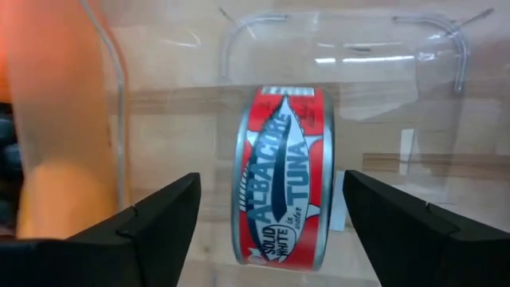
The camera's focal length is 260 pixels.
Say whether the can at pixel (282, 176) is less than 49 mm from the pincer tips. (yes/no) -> Yes.
